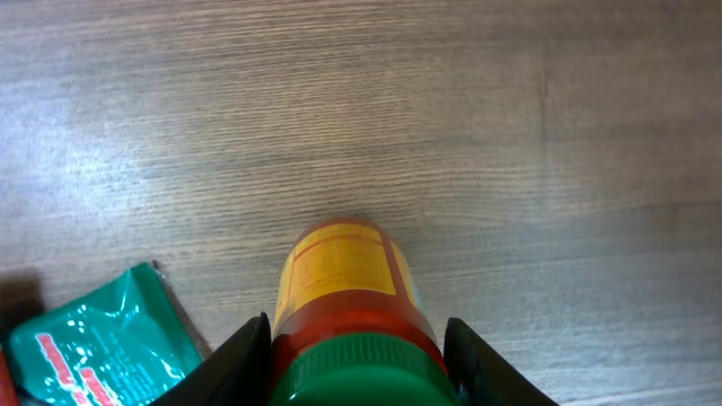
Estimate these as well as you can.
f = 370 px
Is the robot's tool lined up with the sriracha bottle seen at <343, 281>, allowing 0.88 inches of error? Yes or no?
yes

